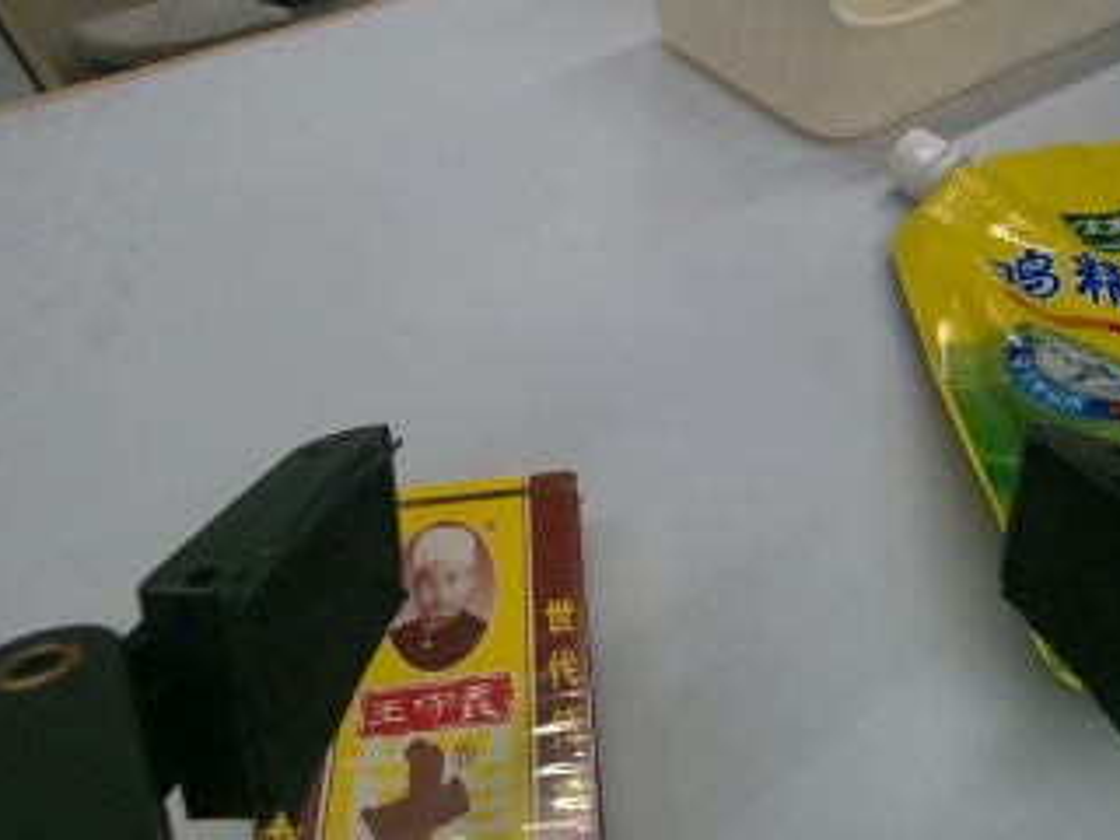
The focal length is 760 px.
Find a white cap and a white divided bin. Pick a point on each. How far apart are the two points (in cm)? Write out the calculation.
White cap: pixel (925, 155), depth ≈ 25.0 cm
White divided bin: pixel (848, 61), depth ≈ 25.9 cm
Offset across the image ≈ 4.2 cm
Depth offset = 25.9 - 25.0 = 0.9 cm
Straight-line distance = sqrt(offset across the image^2 + depth offset^2) = sqrt(4.2^2 + 0.9^2) = 4.3 cm
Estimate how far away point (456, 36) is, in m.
0.367
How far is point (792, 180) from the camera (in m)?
0.279
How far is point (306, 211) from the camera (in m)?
0.279
